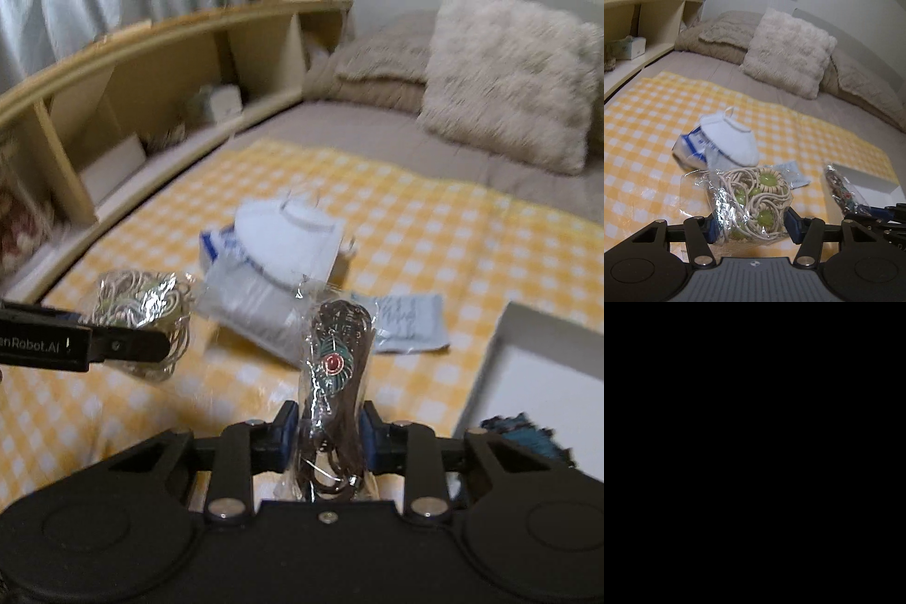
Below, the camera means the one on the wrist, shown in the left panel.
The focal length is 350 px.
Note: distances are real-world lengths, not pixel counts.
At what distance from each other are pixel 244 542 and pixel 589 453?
0.279 metres

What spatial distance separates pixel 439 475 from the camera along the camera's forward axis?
0.203 feet

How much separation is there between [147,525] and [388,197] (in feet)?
1.591

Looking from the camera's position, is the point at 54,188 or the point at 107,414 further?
the point at 54,188

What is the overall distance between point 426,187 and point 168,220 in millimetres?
394

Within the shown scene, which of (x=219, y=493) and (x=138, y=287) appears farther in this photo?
(x=138, y=287)

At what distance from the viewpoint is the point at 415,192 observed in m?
0.465

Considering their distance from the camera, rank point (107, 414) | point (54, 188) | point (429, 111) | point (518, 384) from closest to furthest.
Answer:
point (518, 384) → point (107, 414) → point (54, 188) → point (429, 111)

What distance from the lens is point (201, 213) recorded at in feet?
1.629

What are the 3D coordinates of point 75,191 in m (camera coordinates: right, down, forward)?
(-0.361, -0.179, 0.445)

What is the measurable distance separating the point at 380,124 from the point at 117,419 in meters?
0.721

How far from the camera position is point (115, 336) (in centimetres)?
13.5

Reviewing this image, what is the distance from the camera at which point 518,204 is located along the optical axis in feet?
1.358

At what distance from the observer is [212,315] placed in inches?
11.77

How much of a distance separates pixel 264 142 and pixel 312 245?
0.408 metres

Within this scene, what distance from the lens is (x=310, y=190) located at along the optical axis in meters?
0.502

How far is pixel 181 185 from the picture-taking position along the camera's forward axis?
570mm

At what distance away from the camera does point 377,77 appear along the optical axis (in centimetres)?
68.8

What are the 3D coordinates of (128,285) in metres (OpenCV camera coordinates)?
(-0.104, -0.011, 0.188)

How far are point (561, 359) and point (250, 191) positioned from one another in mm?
473

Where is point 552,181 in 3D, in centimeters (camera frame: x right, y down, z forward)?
(41.7, -21.5, 44.6)

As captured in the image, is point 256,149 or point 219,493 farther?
point 256,149

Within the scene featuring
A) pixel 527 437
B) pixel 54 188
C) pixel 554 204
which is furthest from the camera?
pixel 54 188
